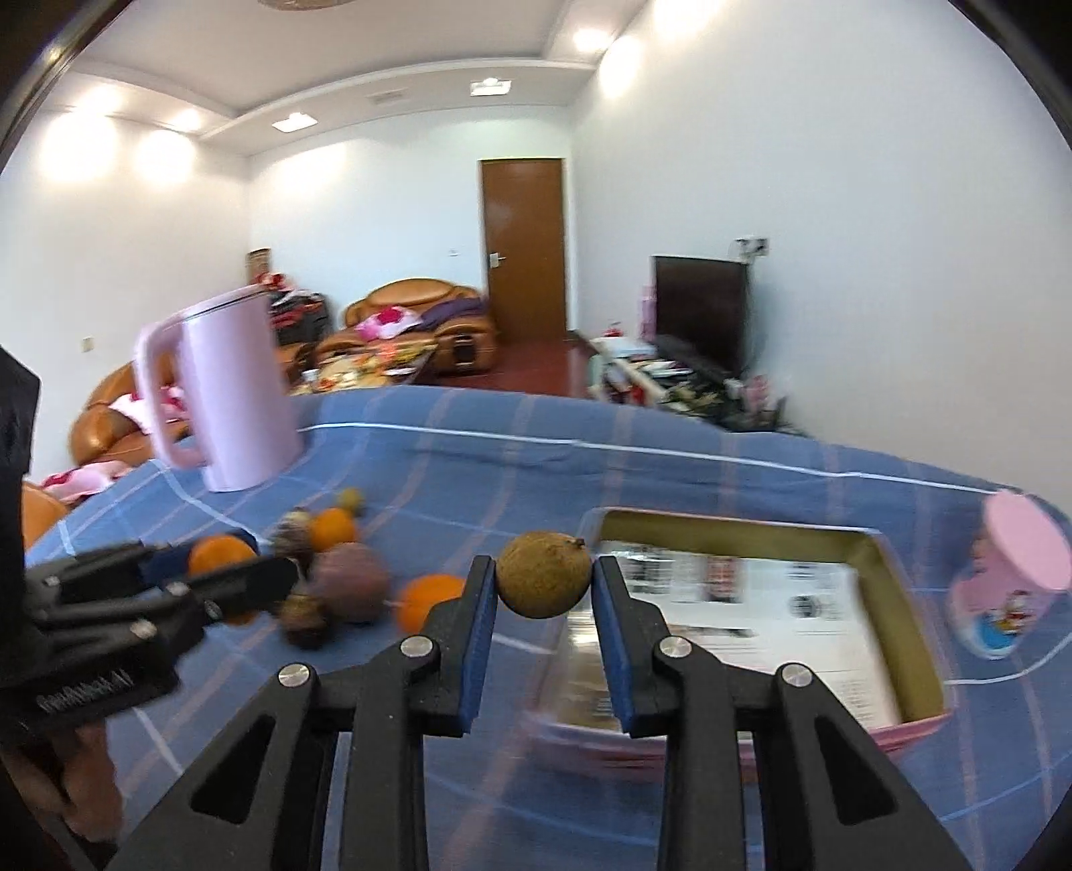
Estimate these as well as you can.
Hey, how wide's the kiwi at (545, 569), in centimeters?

About 2.5 centimeters.

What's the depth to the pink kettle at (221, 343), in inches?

The camera is 12.4 inches from the pink kettle at (221, 343).

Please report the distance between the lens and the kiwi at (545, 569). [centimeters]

Somewhere near 10.6 centimeters.

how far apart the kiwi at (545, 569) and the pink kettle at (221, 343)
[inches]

16.4 inches or so.

